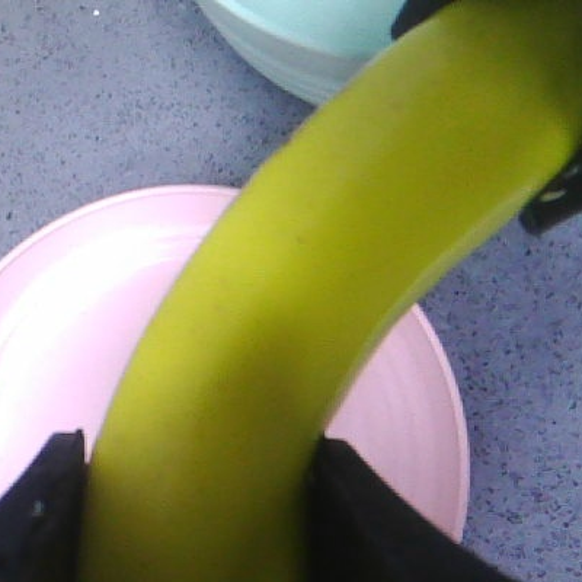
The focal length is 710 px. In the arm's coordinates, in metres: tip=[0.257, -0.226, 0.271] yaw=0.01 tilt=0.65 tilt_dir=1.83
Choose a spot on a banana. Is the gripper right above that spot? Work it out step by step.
Banana: at (409, 168)
Going straight down, the gripper lands at: (193, 523)
Offset right in the picture ~ 0.034 m
Offset up in the picture ~ 0.052 m
Picture right, in the arm's axes = (cos(yaw), sin(yaw)) = (cos(0.01), sin(0.01)) = (1.000, 0.010)
Picture up, in the arm's axes = (-sin(yaw), cos(yaw)) = (-0.010, 1.000)
Move = offset right * picture right + offset up * picture up = 0.034 * (1.000, 0.010) + 0.052 * (-0.010, 1.000) = (0.033, 0.052) m
Goal = tip + move = (0.257, -0.226) + (0.033, 0.052) = (0.290, -0.174) m
Distance to move = sqrt(0.033**2 + 0.052**2) = 0.062 m
Lined up (within 0.02 m)? 0.062 >= 0.02, so no
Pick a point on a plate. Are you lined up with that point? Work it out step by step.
Plate: at (28, 360)
Going straight down, the gripper lands at: (193, 523)
Offset right in the picture ~ -0.090 m
Offset up in the picture ~ 0.060 m
Picture right, in the arm's axes = (cos(yaw), sin(yaw)) = (cos(0.01), sin(0.01)) = (1.000, 0.010)
Picture up, in the arm's axes = (-sin(yaw), cos(yaw)) = (-0.010, 1.000)
Move = offset right * picture right + offset up * picture up = -0.090 * (1.000, 0.010) + 0.060 * (-0.010, 1.000) = (-0.091, 0.059) m
Goal = tip + move = (0.257, -0.226) + (-0.091, 0.059) = (0.166, -0.167) m
Distance to move = sqrt((-0.091)**2 + 0.059**2) = 0.108 m
Lined up (within 0.02 m)? 0.108 >= 0.02, so no
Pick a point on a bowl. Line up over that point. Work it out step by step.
Bowl: at (309, 44)
Going straight down, the gripper lands at: (193, 523)
Offset right in the picture ~ 0.020 m
Offset up in the picture ~ 0.131 m
Picture right, in the arm's axes = (cos(yaw), sin(yaw)) = (cos(0.01), sin(0.01)) = (1.000, 0.010)
Picture up, in the arm's axes = (-sin(yaw), cos(yaw)) = (-0.010, 1.000)
Move = offset right * picture right + offset up * picture up = 0.020 * (1.000, 0.010) + 0.131 * (-0.010, 1.000) = (0.019, 0.131) m
Goal = tip + move = (0.257, -0.226) + (0.019, 0.131) = (0.276, -0.095) m
Distance to move = sqrt(0.019**2 + 0.131**2) = 0.132 m
Lined up before moving (within 0.02 m)? 0.132 >= 0.02, so no
